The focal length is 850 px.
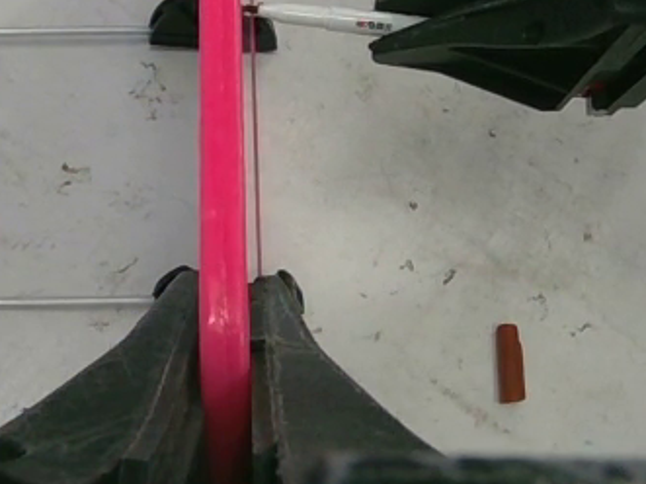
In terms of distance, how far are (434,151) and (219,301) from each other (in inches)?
16.02

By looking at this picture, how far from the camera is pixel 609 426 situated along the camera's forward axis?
0.458 metres

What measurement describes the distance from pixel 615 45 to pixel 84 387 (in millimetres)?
235

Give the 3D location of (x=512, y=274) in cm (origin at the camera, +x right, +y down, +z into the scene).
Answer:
(10.4, 1.7, 47.8)

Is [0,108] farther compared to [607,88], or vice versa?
[0,108]

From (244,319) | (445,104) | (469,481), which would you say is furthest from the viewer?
(445,104)

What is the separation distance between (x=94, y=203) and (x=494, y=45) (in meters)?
0.219

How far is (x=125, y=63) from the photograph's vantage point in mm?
460

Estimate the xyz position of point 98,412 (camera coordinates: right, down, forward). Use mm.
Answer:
(-23, 17, 84)

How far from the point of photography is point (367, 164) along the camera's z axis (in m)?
0.479

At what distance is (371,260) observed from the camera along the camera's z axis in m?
0.456

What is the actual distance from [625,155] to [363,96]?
17.1cm

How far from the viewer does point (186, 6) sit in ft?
1.546

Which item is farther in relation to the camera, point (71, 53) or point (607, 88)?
point (71, 53)

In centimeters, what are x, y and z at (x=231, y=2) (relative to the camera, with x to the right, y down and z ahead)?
(-1.2, -3.2, 11.1)

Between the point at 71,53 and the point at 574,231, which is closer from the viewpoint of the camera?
the point at 71,53

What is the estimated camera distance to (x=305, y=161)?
1.536ft

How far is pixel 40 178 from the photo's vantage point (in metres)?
0.420

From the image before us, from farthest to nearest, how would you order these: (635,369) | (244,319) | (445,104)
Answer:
1. (445,104)
2. (635,369)
3. (244,319)

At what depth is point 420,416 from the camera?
42.9 centimetres

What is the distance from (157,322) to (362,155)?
14.69 inches

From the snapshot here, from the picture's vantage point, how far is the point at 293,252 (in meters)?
0.445

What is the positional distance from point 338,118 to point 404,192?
0.057 meters
